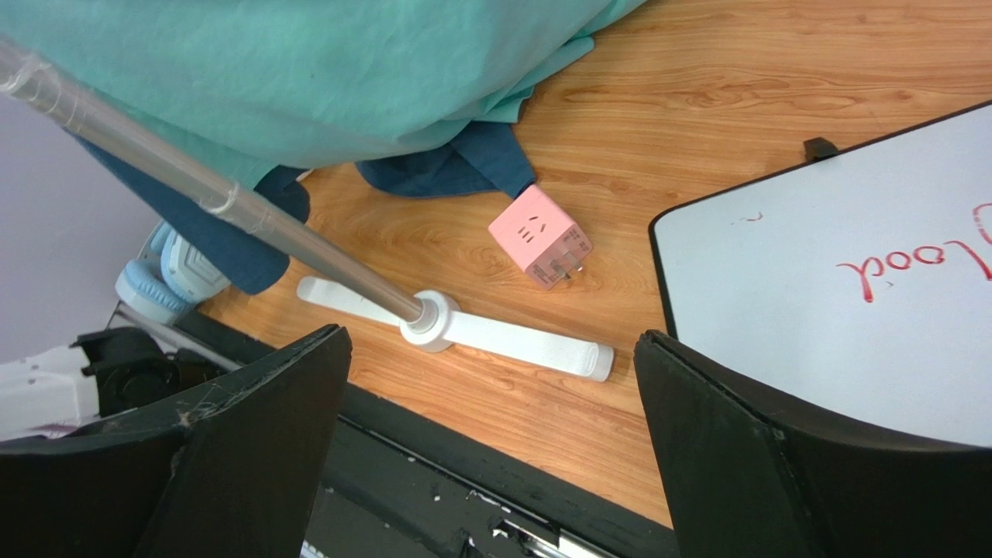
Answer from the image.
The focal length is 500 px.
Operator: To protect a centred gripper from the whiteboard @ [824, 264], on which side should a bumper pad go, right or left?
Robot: right
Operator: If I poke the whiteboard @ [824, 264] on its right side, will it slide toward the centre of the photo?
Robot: yes
